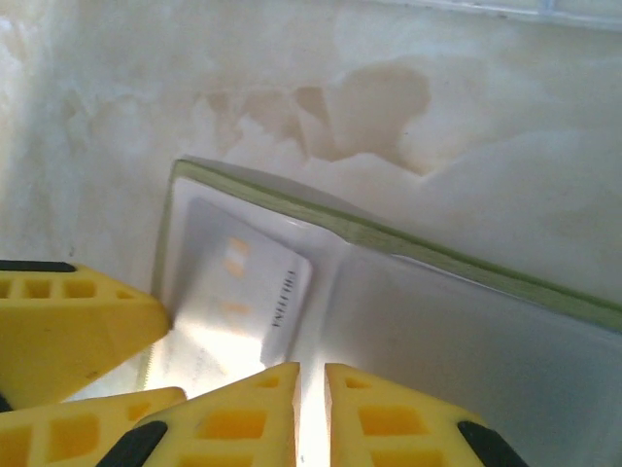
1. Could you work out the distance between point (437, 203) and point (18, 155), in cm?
22.3 cm
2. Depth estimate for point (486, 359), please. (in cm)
8.9 cm
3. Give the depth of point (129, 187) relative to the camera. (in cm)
15.7 cm
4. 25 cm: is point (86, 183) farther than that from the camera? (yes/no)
no
